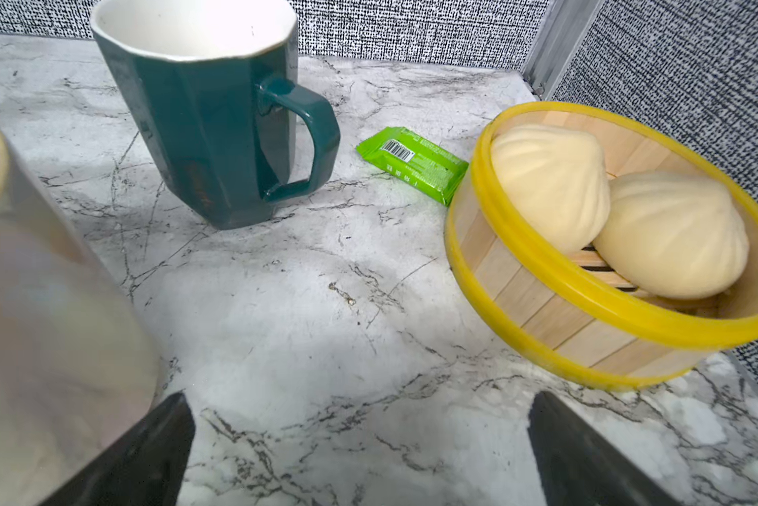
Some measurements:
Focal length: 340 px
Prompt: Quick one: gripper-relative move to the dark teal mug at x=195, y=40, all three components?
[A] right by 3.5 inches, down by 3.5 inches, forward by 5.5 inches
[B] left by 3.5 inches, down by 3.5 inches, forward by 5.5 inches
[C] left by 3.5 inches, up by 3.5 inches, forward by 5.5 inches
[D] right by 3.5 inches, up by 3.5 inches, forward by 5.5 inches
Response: C

